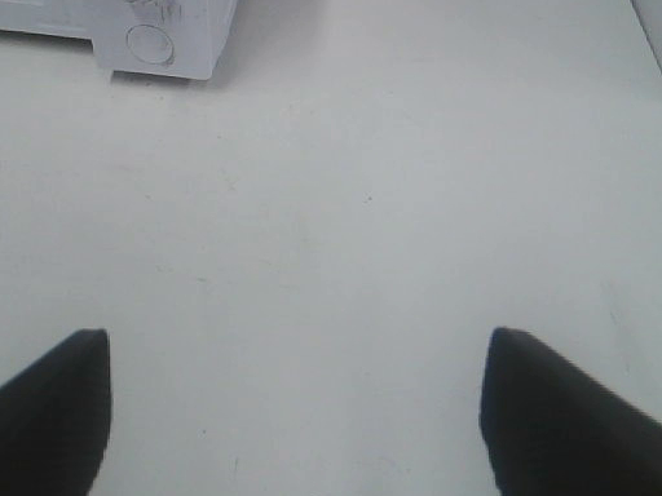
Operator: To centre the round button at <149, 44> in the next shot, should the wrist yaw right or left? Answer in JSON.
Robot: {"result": "left"}
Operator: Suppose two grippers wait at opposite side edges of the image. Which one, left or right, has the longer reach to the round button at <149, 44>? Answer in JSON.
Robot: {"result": "right"}
